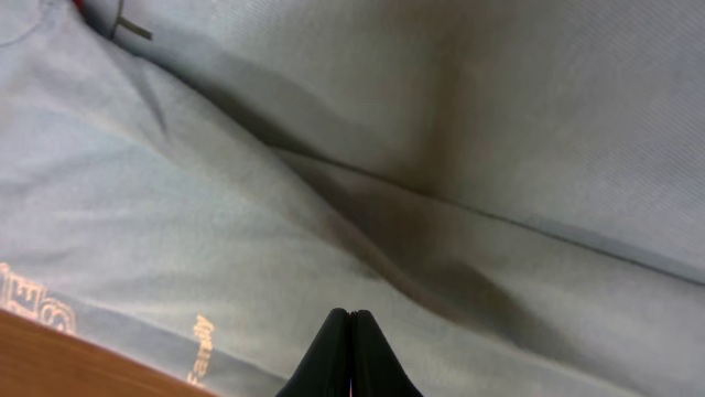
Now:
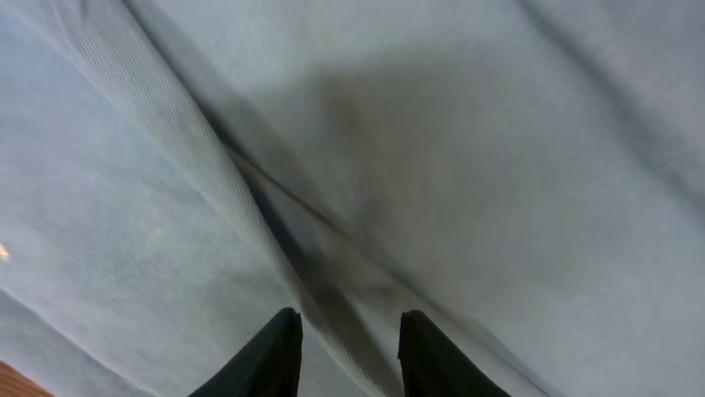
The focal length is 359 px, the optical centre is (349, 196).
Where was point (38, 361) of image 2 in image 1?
out of view
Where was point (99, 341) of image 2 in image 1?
out of view
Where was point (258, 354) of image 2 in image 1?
on the gripper
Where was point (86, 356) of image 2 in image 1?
out of view
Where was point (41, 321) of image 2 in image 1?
out of view
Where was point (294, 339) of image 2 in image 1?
on the gripper
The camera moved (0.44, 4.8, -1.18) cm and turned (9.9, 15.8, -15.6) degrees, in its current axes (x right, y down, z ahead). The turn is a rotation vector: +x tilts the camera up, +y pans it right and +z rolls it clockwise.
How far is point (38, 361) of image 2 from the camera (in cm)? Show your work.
Same point in image 1: out of view, so can't triangulate
Depth ~ 12.4 cm
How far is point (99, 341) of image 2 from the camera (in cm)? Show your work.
Same point in image 1: out of view, so can't triangulate
Depth ~ 12.2 cm
